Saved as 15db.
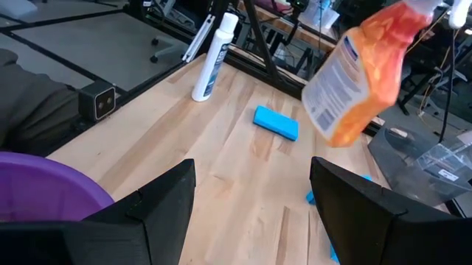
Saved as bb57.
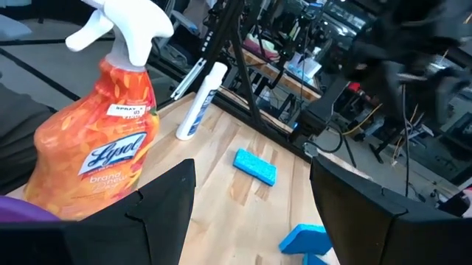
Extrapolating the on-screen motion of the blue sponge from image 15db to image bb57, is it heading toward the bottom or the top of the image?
the bottom
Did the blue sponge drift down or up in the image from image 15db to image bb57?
down
